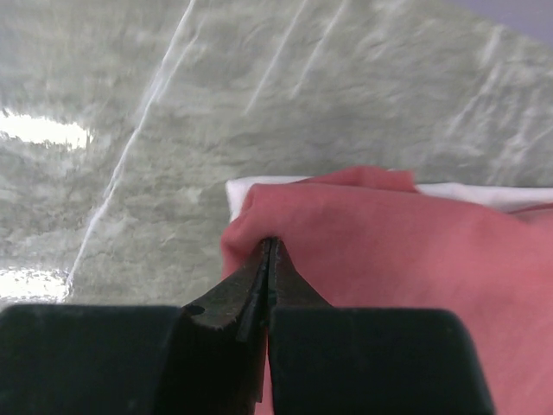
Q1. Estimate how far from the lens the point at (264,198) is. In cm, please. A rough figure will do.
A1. Depth: 15 cm.

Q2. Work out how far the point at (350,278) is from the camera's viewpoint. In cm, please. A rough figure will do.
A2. The depth is 17 cm.

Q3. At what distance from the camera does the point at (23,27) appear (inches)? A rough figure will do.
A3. Estimated at 5 in.

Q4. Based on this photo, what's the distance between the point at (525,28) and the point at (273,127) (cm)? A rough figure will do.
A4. Best guess: 18 cm.

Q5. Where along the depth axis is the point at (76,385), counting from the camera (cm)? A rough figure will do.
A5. Somewhere near 3 cm.

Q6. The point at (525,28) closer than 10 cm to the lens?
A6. no

